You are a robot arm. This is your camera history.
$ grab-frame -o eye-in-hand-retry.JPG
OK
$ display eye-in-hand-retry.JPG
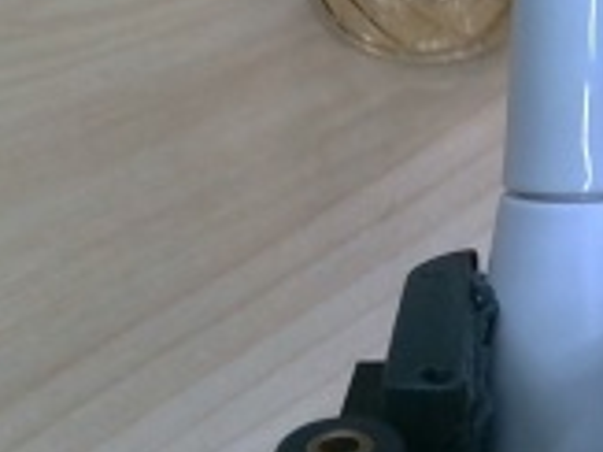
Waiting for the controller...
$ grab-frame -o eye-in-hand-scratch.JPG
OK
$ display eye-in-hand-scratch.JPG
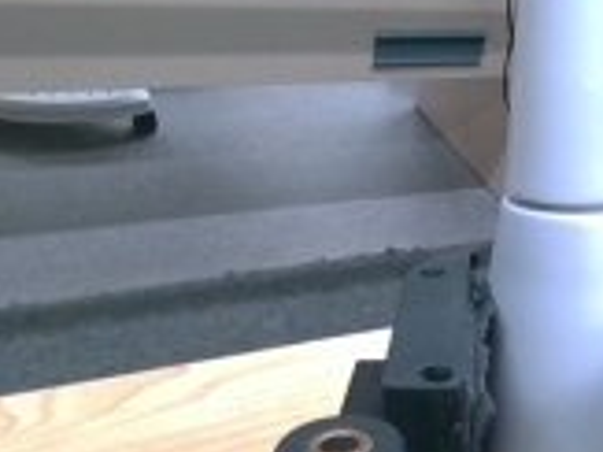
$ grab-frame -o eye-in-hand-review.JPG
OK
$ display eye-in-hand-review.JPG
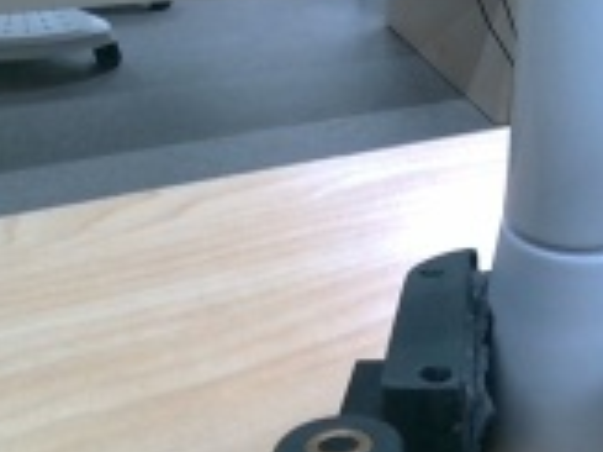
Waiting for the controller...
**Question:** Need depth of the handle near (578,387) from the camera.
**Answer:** 8.5 centimeters

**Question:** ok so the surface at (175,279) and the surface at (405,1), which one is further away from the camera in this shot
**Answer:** the surface at (405,1)

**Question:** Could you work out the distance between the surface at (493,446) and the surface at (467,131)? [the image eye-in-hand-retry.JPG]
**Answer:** 14.8 centimeters

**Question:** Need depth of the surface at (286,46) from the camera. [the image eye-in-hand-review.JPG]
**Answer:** 182.7 centimeters

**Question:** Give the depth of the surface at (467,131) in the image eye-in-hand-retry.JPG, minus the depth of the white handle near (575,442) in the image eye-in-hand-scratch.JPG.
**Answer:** 14.0 centimeters

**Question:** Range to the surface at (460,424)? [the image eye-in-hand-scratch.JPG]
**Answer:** 7.4 centimeters

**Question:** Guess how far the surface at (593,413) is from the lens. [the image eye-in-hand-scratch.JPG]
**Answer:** 8.6 centimeters

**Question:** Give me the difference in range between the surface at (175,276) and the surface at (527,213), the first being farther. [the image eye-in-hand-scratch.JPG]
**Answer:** 130.3 centimeters

